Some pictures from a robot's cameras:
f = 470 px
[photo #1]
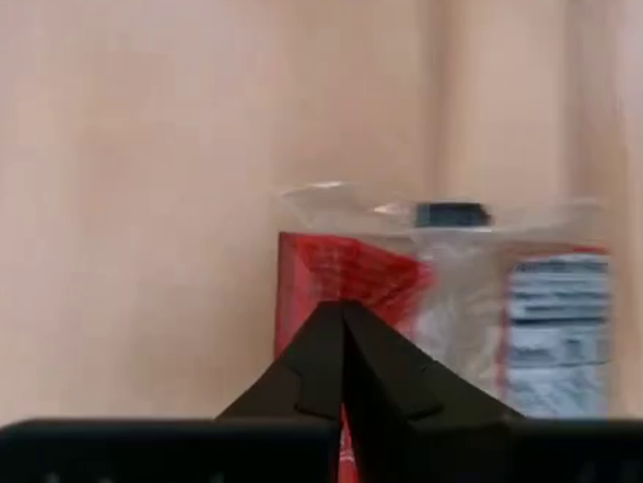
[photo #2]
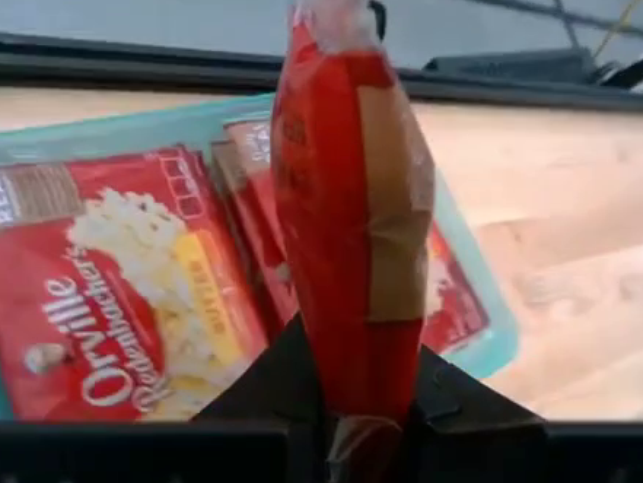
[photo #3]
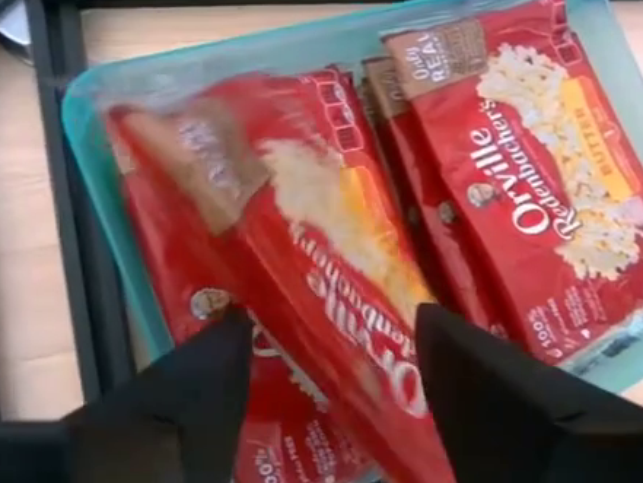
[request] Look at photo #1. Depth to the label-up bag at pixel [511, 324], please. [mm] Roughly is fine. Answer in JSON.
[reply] {"result_mm": 138}
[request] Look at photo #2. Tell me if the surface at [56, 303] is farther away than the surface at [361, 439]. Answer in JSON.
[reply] {"result": true}
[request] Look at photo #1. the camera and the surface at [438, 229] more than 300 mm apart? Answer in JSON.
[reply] {"result": false}
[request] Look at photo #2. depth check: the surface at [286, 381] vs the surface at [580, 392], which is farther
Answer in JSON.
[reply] {"result": "surface at [580, 392]"}
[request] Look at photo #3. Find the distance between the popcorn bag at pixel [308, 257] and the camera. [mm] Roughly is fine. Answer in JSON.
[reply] {"result_mm": 160}
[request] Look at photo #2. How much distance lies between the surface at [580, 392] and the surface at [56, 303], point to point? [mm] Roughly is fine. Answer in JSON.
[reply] {"result_mm": 393}
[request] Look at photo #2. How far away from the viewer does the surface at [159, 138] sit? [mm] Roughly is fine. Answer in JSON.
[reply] {"result_mm": 228}
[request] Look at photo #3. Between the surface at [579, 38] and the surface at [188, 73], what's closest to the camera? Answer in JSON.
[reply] {"result": "surface at [188, 73]"}
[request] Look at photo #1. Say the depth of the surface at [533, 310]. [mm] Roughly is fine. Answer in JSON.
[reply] {"result_mm": 139}
